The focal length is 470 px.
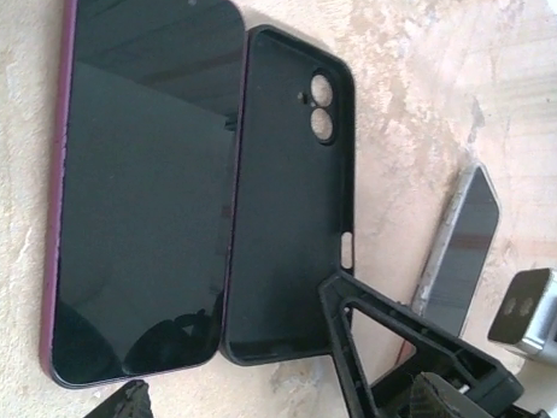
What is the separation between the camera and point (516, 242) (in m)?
0.508

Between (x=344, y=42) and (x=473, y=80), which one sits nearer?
(x=344, y=42)

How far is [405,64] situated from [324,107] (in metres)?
0.101

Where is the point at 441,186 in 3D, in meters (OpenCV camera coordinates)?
(0.126, -0.017, 0.365)

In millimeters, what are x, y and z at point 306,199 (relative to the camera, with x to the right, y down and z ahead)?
(14, -5, 236)

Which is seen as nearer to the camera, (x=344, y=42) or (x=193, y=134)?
(x=193, y=134)

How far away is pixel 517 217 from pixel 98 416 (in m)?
0.521

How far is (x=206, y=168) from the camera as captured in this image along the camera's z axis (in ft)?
0.614

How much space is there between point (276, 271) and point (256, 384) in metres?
0.055

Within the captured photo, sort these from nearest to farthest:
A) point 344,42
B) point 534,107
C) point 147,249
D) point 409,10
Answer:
point 147,249 < point 344,42 < point 409,10 < point 534,107

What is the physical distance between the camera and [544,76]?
1.854ft

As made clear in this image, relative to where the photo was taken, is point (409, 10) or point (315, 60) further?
point (409, 10)

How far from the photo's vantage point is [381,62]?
0.297 meters

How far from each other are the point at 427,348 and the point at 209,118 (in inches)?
5.30

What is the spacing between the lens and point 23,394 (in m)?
0.143

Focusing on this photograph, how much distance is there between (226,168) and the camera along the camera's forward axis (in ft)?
0.638

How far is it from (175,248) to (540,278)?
0.173 m

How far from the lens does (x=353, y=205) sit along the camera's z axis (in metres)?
0.260

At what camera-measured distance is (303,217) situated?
234 millimetres

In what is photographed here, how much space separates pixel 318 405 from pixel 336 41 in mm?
201

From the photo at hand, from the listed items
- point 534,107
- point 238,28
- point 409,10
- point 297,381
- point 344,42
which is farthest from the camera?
point 534,107

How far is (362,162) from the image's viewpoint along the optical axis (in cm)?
28.2

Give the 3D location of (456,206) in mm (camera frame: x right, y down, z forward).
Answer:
(137, -2, 364)
